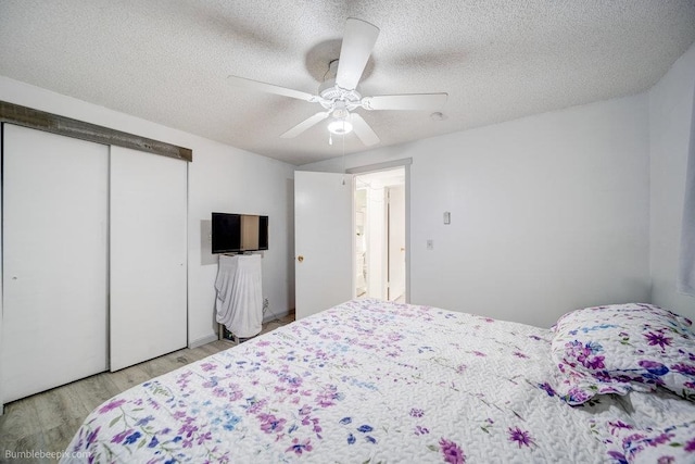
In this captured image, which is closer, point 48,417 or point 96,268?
point 48,417

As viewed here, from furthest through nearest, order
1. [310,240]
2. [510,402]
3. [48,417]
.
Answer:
[310,240], [48,417], [510,402]

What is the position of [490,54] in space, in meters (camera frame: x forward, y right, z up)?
(1.53, 0.84, 1.04)

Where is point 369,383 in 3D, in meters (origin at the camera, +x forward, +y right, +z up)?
(1.12, 0.10, -0.65)

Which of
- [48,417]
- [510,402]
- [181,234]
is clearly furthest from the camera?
[181,234]

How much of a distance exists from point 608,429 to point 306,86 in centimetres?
223

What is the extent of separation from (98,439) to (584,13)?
259cm

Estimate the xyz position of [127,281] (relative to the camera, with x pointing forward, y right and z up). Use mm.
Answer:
(2338, -1976, -449)

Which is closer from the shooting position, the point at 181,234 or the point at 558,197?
the point at 558,197

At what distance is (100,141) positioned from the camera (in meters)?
2.15

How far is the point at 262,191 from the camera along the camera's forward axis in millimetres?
3586

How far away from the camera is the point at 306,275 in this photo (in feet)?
11.1

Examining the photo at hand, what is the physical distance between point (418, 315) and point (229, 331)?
2248mm

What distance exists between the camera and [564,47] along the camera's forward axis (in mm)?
1464

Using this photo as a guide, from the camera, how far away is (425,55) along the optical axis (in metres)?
1.54

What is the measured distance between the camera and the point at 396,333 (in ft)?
5.39

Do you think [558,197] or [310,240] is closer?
[558,197]

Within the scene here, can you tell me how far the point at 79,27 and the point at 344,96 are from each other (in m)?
1.40

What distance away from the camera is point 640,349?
3.15ft

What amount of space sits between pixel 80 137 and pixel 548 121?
3893mm

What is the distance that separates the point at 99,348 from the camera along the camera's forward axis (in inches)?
87.2

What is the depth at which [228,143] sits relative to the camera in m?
3.10

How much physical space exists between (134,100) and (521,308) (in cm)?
377
